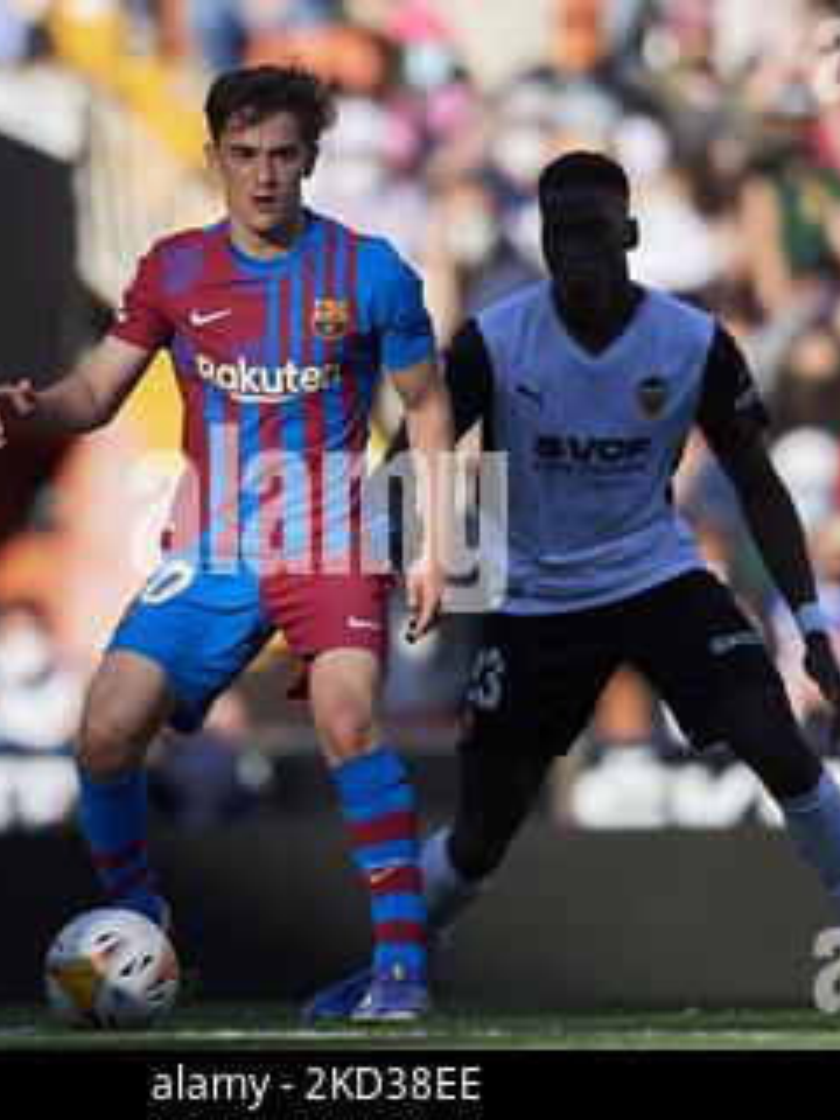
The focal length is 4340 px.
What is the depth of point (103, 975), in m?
10.250
